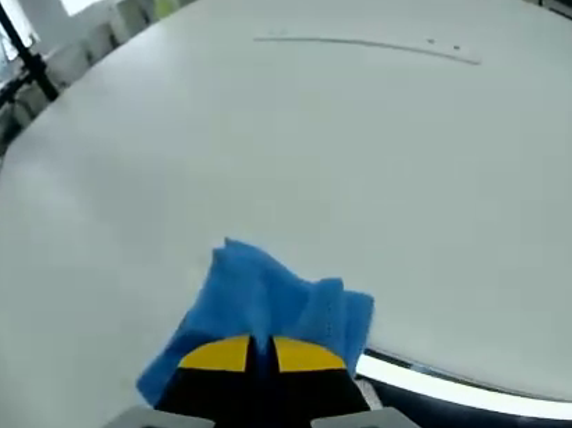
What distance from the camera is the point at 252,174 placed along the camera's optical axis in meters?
0.202

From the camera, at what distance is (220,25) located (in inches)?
17.60

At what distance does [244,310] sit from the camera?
120 millimetres

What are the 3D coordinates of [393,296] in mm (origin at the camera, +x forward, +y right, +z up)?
(137, 54, -41)

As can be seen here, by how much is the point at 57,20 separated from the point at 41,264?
15.748ft

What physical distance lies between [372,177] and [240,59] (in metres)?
0.247

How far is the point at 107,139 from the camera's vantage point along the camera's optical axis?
278mm

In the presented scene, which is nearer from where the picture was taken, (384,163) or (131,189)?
(384,163)

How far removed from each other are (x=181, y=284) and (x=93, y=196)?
0.460ft

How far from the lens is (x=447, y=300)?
0.424ft

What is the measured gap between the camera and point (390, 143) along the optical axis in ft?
0.646

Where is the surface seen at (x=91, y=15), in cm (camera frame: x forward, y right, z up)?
(295.6, -284.4, 305.0)

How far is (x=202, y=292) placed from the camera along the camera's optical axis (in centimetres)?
13.1

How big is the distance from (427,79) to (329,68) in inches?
3.99

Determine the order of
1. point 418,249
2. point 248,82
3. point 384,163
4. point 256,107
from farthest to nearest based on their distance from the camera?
point 248,82 > point 256,107 > point 384,163 > point 418,249

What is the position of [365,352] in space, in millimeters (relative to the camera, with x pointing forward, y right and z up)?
(120, 38, -63)

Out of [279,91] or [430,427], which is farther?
[279,91]

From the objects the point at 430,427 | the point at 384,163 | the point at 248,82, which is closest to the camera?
the point at 430,427

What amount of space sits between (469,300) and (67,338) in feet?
0.806

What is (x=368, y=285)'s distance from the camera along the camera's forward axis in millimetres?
143

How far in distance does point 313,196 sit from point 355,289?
6.5cm

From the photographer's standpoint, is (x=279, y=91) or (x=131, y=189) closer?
(x=131, y=189)

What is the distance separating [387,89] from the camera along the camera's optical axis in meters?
0.237
